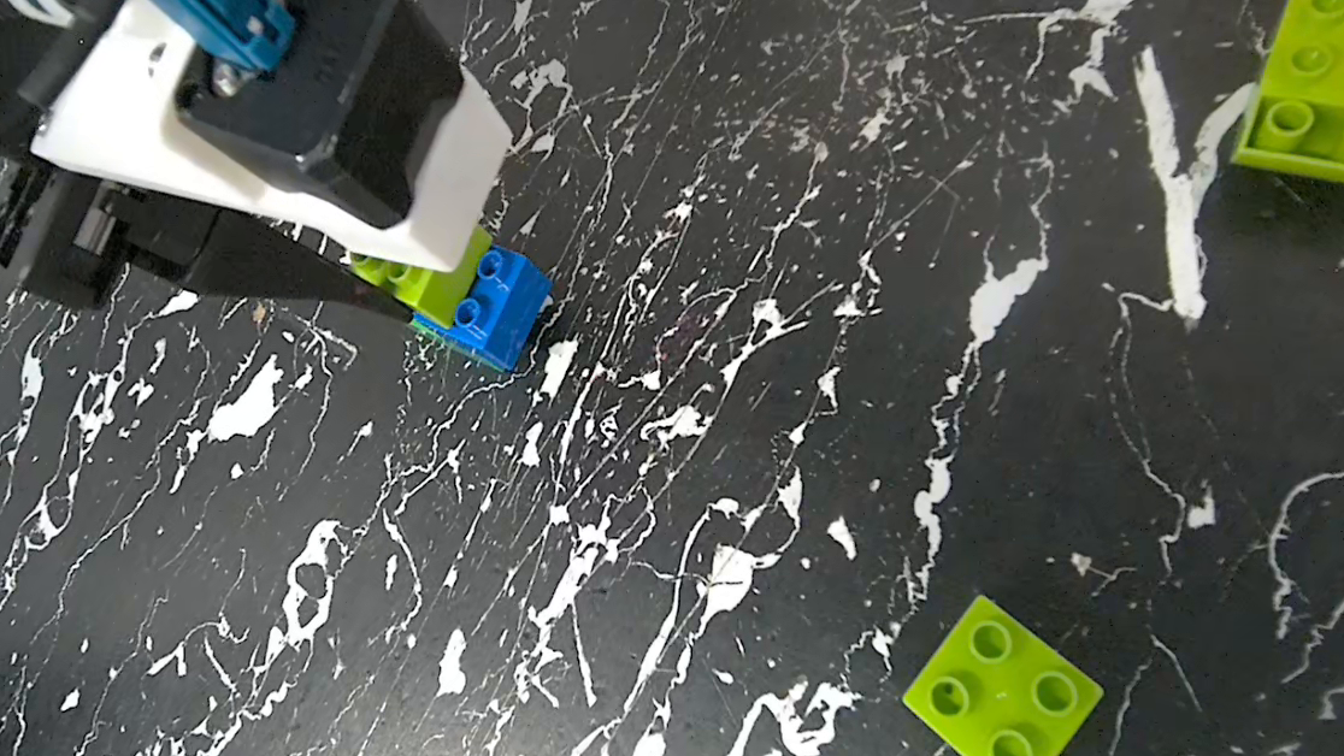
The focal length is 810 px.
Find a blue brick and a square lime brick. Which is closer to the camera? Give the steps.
Blue brick: at (506, 300), depth ≈ 26.1 cm
Square lime brick: at (1004, 696), depth ≈ 19.0 cm
Compare the depths: 19.0 < 26.1
Answer: square lime brick
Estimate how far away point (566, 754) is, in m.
0.249
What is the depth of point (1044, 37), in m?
0.255
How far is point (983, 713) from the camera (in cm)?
19.1
